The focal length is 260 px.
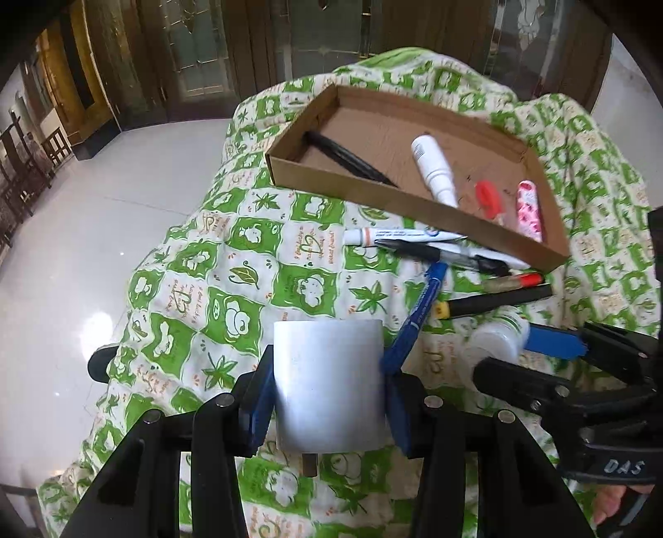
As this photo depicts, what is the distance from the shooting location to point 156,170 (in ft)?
3.285

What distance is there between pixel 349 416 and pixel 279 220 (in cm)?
16.3

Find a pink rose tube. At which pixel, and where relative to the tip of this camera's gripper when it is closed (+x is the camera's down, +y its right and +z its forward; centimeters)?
[530,209], offset (-11.7, 22.6, 7.8)

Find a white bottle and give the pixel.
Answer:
(433, 167)

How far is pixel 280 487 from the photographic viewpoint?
110 mm

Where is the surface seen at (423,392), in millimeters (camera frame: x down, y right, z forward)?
(39, 34, 81)

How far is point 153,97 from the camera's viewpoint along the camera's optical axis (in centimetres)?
113.2

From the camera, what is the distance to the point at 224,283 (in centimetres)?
17.2

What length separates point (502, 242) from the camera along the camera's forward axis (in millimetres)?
187

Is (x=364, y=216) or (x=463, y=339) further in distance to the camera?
(x=364, y=216)

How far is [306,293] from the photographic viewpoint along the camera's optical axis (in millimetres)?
175

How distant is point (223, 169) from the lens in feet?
0.964

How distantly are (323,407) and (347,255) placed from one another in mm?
124

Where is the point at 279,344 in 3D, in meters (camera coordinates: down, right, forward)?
(0.025, -0.020, 0.102)

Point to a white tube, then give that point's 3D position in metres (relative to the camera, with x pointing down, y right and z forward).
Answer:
(406, 236), at (-0.037, 0.062, 0.191)

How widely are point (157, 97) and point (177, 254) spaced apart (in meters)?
1.951

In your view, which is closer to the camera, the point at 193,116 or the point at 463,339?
the point at 463,339

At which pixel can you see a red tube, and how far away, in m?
[487,198], 0.210 m

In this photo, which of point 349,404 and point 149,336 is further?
point 149,336

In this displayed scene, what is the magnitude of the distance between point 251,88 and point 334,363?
1.519 metres

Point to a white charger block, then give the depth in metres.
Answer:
[329,380], 0.095 metres

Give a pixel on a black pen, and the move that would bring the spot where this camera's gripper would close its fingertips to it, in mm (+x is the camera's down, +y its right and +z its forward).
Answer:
(348,157), offset (-160, 20, 100)

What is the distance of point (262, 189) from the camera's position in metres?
0.225
